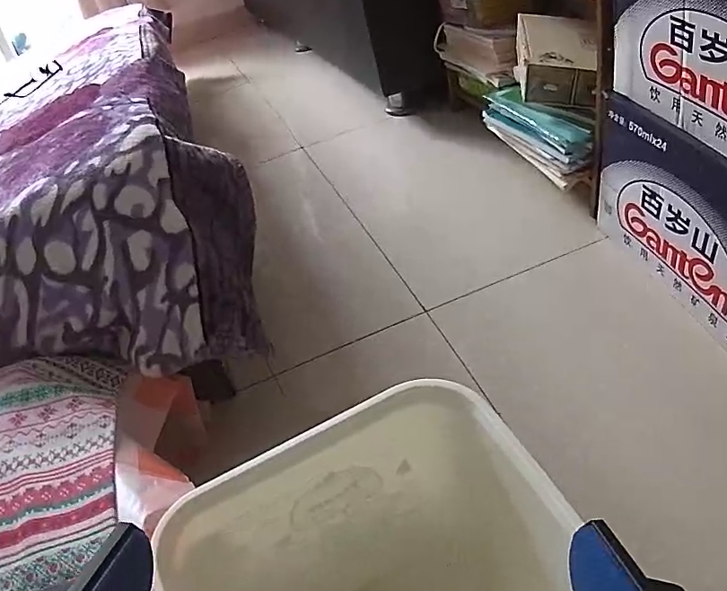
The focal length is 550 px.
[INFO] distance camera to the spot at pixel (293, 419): 65.4 cm
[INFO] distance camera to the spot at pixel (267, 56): 173.6 cm
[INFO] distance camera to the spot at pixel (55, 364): 48.0 cm
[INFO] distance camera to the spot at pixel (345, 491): 35.9 cm
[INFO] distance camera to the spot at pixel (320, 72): 149.9 cm
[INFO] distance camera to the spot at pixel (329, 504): 35.8 cm
